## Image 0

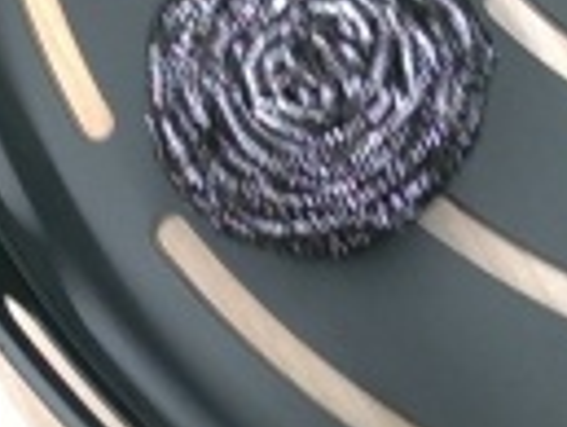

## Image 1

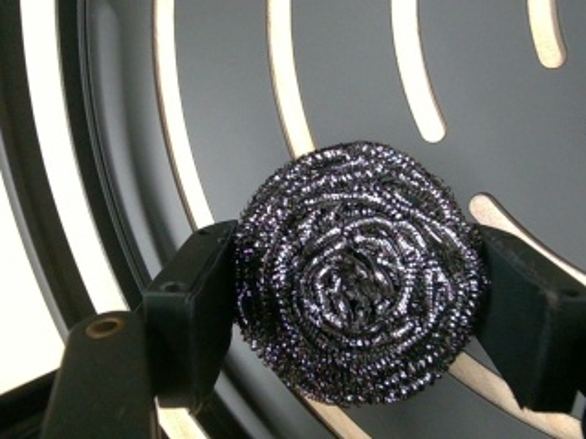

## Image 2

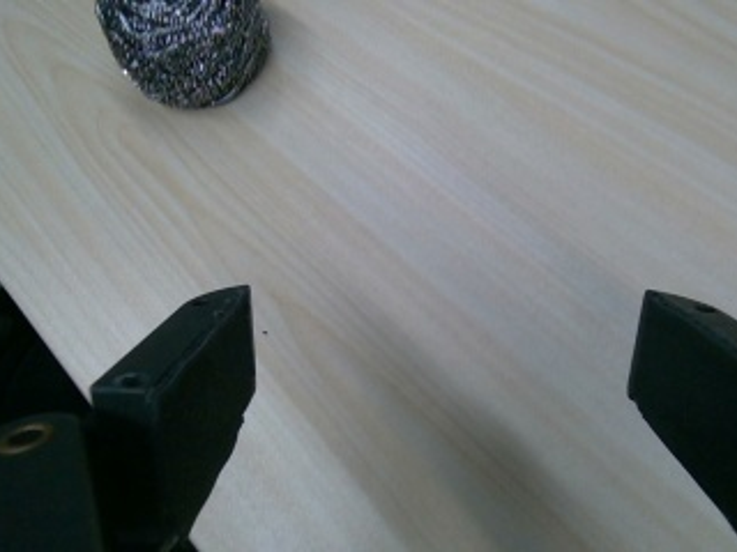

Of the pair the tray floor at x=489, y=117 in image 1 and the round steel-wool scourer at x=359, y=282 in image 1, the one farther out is the tray floor.
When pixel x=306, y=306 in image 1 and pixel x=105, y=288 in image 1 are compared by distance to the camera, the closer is pixel x=306, y=306 in image 1.
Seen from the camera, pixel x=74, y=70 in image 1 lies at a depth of 143 millimeters.
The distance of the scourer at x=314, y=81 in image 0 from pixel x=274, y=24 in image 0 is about 12 millimeters.
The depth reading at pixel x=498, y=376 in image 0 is 188 millimeters.
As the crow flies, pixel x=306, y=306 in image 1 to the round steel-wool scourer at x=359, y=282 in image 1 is 10 millimeters.
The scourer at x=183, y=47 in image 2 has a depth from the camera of 177 millimeters.
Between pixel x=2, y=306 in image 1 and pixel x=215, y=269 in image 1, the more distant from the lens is pixel x=2, y=306 in image 1.
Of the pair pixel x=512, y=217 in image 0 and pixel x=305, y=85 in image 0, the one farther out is pixel x=512, y=217 in image 0.
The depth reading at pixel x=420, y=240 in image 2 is 174 millimeters.
